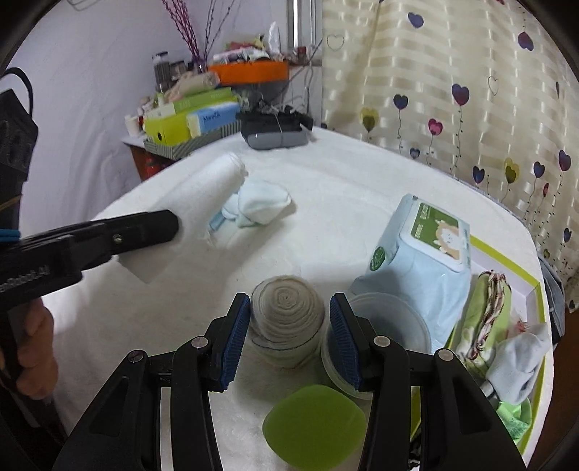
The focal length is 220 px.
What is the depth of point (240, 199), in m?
0.241
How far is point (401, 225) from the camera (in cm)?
17.3
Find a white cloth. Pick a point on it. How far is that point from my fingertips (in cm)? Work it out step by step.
Where the fingertips would meet: at (289, 304), depth ≈ 12.9 cm
White cloth: at (258, 203), depth ≈ 24.2 cm
Ahead = object depth − fingertip depth = 24.2 − 12.9 = 11.3 cm
Right of the fingertips ≈ -3.4 cm
Down from the fingertips ≈ -8.0 cm
Distance = √(ahead² + right² + down²) = √(11.3² + (-3.4)² + (-8.0)²) = 14.3 cm
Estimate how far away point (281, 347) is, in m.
0.109
